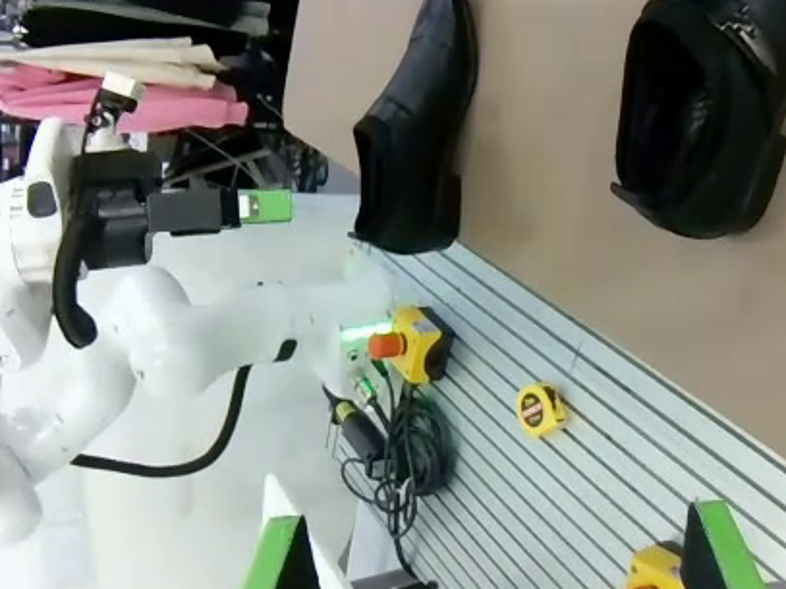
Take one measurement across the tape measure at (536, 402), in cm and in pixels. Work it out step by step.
Actual span ≈ 5.7 cm
Edges: (528, 386), (550, 431)
Span in the image = √((550 - 528)² + (431 - 386)²) = 50 px
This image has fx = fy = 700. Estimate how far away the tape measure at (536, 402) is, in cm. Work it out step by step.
Depth = focal length · actual span / span in the image = 700 · 5.7 / 50 = 79.8 cm
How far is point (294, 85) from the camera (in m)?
0.991
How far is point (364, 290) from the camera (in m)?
1.036
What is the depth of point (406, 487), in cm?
101.1
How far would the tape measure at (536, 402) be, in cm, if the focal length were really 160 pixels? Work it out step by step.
Depth = focal length · actual span / span in the image = 160 · 5.7 / 50 = 18.2 cm
